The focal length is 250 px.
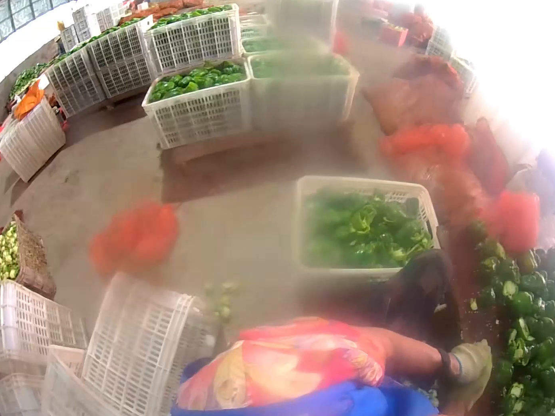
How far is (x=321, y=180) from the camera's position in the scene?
80.4cm

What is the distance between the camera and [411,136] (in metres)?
1.042

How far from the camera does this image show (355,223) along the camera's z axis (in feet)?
2.458

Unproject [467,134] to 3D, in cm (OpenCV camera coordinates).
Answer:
(94.4, -38.9, 92.6)

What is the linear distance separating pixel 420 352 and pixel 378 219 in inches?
20.26

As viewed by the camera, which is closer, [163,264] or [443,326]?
[443,326]

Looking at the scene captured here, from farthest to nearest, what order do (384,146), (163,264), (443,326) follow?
(384,146)
(163,264)
(443,326)

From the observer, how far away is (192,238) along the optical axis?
1.040m

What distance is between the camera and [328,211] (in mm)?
767

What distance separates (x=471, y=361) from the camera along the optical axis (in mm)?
299

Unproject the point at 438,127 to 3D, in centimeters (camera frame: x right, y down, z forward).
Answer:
(81.2, -42.3, 101.1)

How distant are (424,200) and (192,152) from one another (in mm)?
1059

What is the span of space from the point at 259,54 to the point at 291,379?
1381 millimetres

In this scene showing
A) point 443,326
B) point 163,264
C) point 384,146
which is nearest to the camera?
point 443,326

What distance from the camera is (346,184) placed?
2.623ft

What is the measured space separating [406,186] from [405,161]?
17.0 cm

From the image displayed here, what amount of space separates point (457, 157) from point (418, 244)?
1.571 feet

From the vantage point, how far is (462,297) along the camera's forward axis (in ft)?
1.690

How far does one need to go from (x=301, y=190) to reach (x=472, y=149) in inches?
33.95

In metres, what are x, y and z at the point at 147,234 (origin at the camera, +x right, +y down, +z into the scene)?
(-0.600, 0.114, 1.022)

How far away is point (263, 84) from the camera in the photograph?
1043mm
